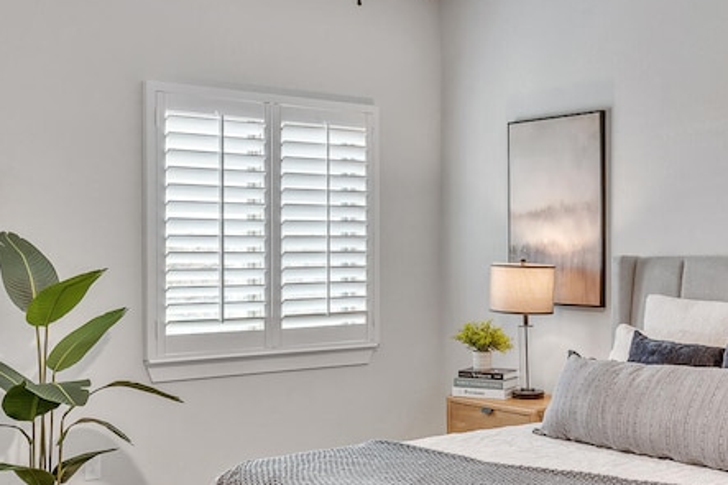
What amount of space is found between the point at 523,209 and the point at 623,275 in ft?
2.53

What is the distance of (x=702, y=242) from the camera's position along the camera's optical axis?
430 cm

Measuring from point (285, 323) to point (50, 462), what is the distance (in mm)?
1315

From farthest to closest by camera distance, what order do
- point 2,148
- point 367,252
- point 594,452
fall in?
point 367,252, point 2,148, point 594,452

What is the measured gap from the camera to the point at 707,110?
14.1 ft

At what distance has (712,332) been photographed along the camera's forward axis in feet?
12.7

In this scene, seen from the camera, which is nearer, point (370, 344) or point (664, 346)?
point (664, 346)

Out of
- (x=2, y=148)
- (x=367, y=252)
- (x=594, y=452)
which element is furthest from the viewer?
(x=367, y=252)

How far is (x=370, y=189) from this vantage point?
17.5 feet

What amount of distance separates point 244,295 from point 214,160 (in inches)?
24.7

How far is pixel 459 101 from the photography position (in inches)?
218

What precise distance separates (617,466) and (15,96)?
275 centimetres

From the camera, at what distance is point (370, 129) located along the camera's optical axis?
534 cm

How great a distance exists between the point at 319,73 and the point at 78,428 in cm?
201

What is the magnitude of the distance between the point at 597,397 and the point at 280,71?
2345 mm

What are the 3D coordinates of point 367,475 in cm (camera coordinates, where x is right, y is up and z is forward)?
(1, -69, 312)

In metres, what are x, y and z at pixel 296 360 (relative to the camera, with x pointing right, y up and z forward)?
(-0.32, -0.57, 5.10)

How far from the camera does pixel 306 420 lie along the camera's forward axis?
5148 millimetres

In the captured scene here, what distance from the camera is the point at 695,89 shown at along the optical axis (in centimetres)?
434

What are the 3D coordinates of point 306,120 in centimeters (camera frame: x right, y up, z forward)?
(-27, 58, 509)

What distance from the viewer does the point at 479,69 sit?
542cm

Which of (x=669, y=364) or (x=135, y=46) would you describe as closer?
(x=669, y=364)

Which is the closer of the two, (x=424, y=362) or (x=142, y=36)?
(x=142, y=36)
